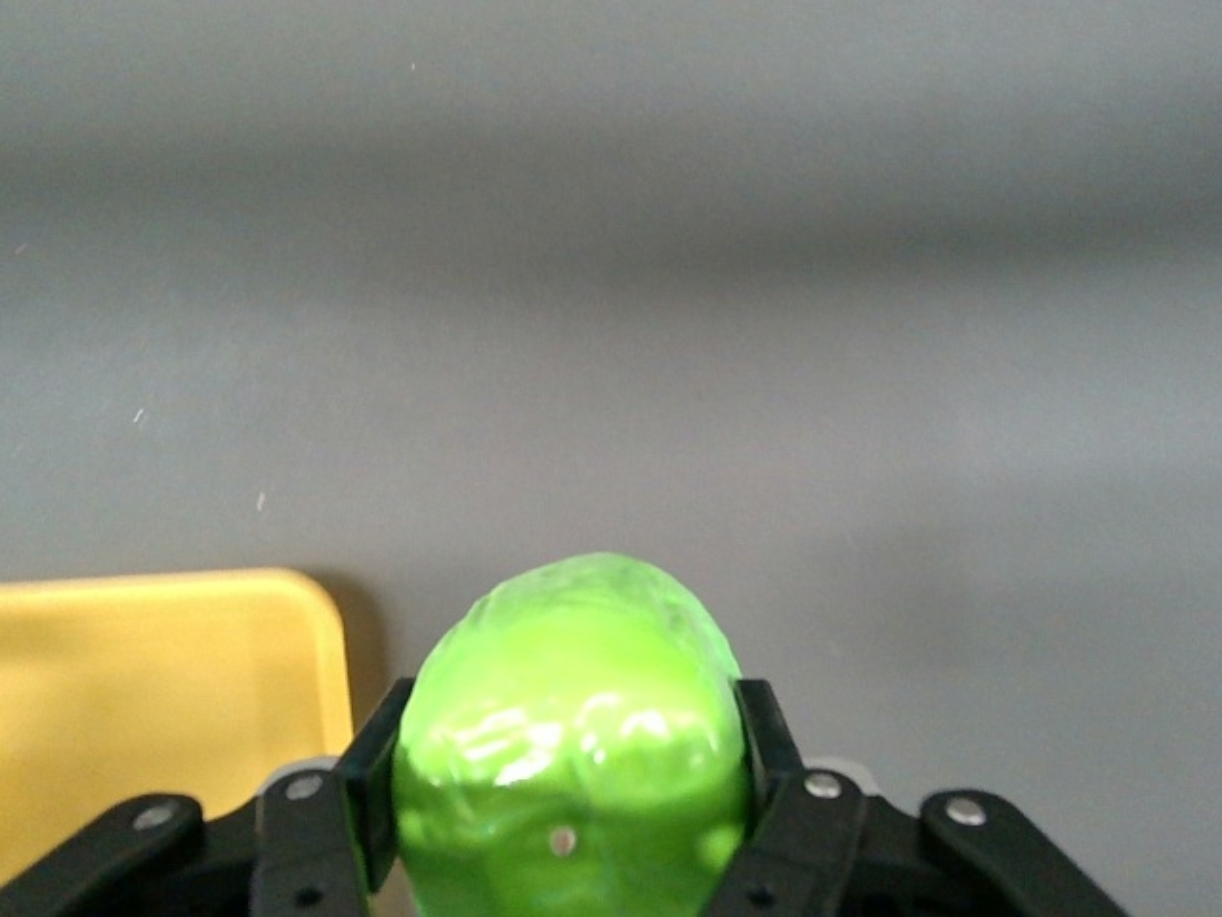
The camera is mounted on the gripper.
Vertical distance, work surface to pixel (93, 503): 0.0 centimeters
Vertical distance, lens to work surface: 40.7 centimeters
